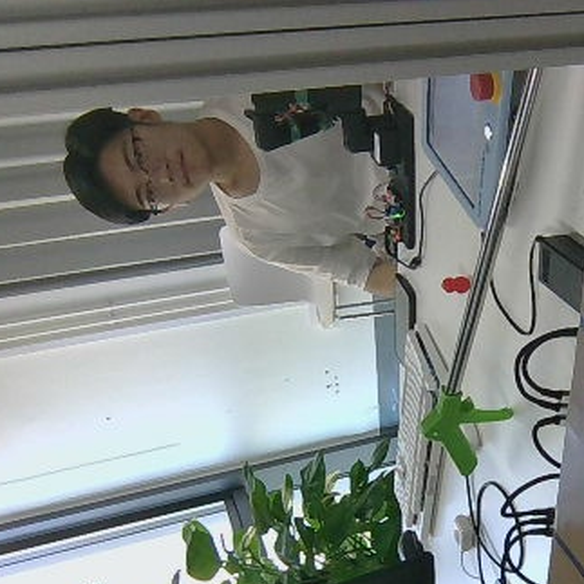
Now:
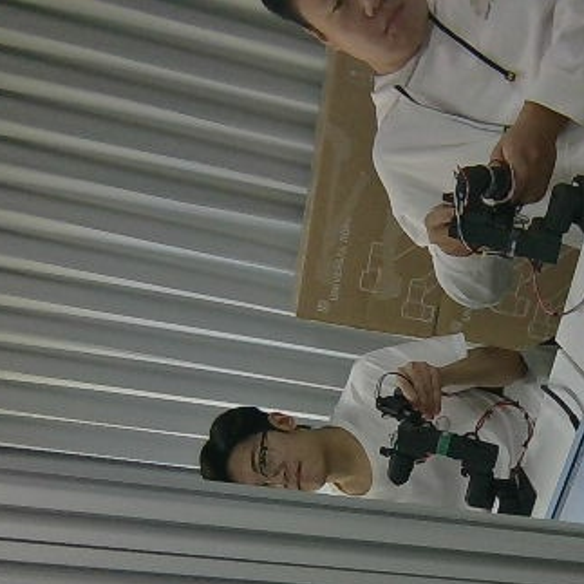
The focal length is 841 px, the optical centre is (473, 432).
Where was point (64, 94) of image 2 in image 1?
out of view
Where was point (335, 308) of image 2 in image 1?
hidden
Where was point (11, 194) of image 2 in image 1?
out of view
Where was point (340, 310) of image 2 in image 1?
hidden
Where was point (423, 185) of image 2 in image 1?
out of view
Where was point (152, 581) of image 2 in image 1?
out of view
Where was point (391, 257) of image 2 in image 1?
out of view
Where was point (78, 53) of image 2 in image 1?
out of view
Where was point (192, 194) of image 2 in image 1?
out of view
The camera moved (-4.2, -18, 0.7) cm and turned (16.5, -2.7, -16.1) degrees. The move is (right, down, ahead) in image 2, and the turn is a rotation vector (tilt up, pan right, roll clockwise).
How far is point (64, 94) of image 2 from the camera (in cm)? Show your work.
Same point in image 1: out of view, so can't triangulate
Estimated depth ≈ 288.4 cm
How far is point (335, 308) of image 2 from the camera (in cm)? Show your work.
Same point in image 1: hidden, so can't triangulate
Estimated depth ≈ 288.5 cm
